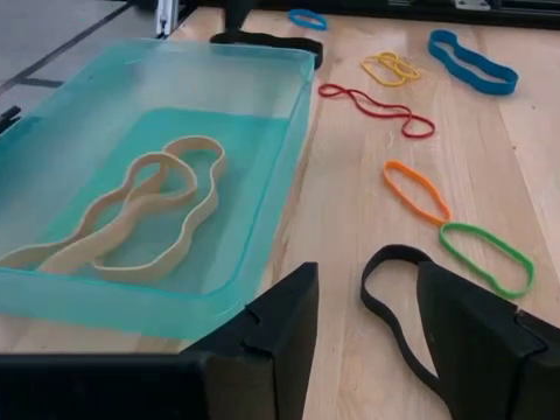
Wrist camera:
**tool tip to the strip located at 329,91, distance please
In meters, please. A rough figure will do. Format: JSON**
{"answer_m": 0.34}

